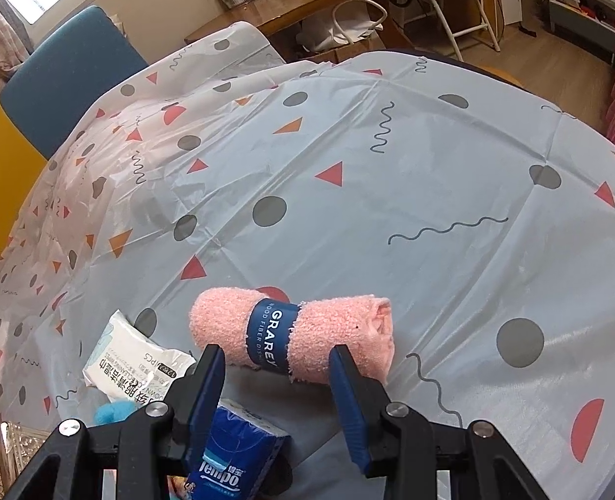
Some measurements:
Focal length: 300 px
closer to camera (the spot at column 319, row 86 vs the spot at column 54, row 399): the spot at column 54, row 399
true distance the spot at column 509, row 333 to the spot at column 163, row 420: 17.6 cm
depth to the spot at column 509, row 333: 14.3 cm
the spot at column 426, row 465 depth estimate: 5.4 cm
viewer distance to the spot at column 403, row 295: 18.0 cm
depth at the spot at column 163, row 420: 6.6 cm
